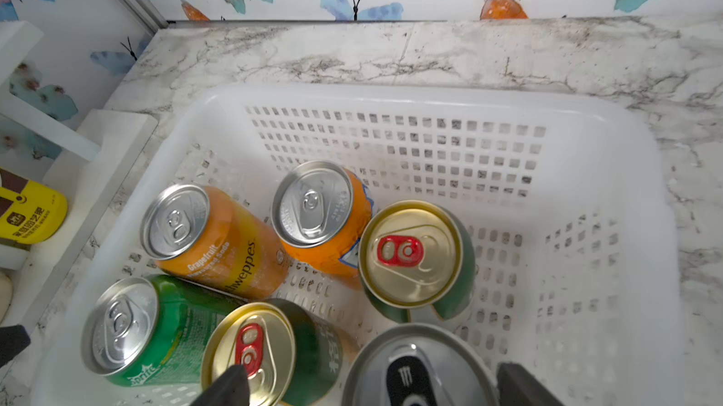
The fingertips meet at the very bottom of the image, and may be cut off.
sideways offset of the slim silver can at 419,403 from fingertips	right 17 mm
remaining end effector advance to the bright green can at 138,331	69 mm
the bright green can at 138,331 left/right of gripper	left
EE-frame vertical error the slim silver can at 419,403	down 9 mm
